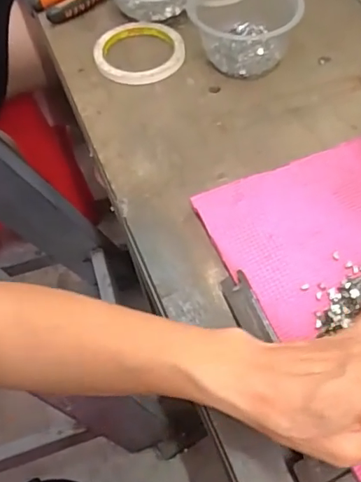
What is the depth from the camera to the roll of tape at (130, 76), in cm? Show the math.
Edges: (93, 54), (185, 54)
Real size across the view ≈ 10.3 cm
Apparent size = 185 - 93 = 92 px
Focal length ≈ 500 px
Distance = focal length * real size / apparent size = 500 * 10.3 / 92 = 56.0 cm
